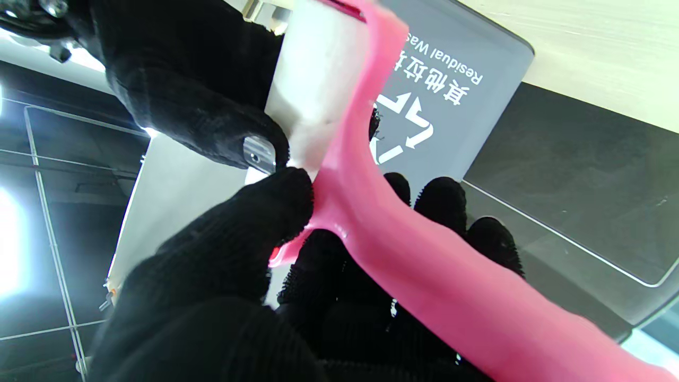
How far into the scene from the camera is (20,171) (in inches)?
131.38

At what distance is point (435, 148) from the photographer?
32.3 centimetres

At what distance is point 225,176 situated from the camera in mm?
964

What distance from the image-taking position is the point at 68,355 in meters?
2.46

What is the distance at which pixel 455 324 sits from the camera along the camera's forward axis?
0.08 metres

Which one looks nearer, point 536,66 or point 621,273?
point 536,66

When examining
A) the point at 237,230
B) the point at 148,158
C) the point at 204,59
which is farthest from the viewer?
the point at 148,158

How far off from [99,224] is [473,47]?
443.7 centimetres

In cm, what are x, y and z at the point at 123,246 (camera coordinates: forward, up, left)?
(115.5, -19.1, 83.5)

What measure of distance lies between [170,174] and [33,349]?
2.68 m

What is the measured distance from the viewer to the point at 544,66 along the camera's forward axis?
31.9 cm

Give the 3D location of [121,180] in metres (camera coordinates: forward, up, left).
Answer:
(4.166, 0.269, 3.034)

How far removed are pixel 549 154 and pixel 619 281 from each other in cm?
18.3

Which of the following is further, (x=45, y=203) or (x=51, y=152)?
(x=51, y=152)

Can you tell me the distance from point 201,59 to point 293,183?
0.337ft

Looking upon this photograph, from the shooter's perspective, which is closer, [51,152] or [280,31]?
[280,31]

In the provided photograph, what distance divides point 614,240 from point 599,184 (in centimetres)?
7.3

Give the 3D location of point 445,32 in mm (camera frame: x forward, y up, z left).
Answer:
(301, 174, -119)

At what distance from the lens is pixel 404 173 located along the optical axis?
0.33 m

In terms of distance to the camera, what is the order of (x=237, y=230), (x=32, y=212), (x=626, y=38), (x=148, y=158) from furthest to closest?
(x=32, y=212), (x=148, y=158), (x=626, y=38), (x=237, y=230)

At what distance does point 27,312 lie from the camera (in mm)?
2486

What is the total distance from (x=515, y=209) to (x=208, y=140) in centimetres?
45.1

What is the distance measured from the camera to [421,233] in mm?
89
